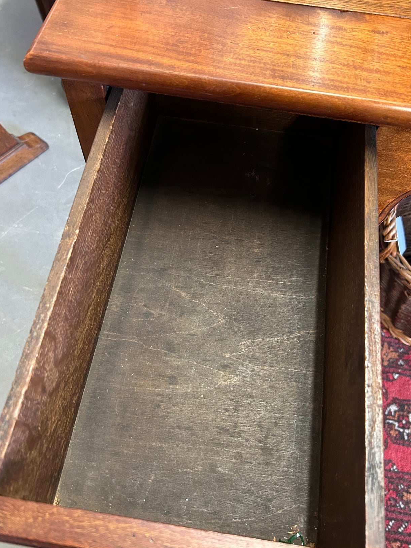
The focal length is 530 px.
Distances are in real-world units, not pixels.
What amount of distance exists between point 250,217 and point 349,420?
15.6 inches

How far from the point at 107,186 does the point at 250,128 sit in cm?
38

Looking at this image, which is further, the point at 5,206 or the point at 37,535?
the point at 5,206

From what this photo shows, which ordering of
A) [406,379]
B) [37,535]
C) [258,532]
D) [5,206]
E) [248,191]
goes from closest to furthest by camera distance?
[37,535], [258,532], [248,191], [406,379], [5,206]

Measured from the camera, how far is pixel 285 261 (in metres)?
0.81

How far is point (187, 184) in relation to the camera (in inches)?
34.9

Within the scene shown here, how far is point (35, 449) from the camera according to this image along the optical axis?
0.56 metres

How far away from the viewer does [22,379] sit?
513 millimetres

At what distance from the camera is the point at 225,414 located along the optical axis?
69 centimetres

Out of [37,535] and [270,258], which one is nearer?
[37,535]

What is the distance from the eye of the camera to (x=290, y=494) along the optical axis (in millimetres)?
639

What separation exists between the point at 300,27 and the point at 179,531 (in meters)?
0.54

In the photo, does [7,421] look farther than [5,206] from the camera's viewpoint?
No

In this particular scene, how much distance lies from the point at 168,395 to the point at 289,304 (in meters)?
0.22

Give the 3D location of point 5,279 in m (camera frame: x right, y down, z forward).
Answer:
(-0.47, 0.01, 1.25)

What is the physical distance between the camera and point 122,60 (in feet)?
1.85

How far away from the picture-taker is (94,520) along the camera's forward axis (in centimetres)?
44

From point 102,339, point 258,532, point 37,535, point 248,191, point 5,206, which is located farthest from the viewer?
point 5,206

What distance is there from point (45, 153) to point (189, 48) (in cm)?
97

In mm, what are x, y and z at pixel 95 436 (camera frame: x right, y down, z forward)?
(-139, 205, 668)

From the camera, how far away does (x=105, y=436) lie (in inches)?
26.3

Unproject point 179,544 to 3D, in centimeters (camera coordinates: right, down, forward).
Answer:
(-2, 22, 43)

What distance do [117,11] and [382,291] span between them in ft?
2.54
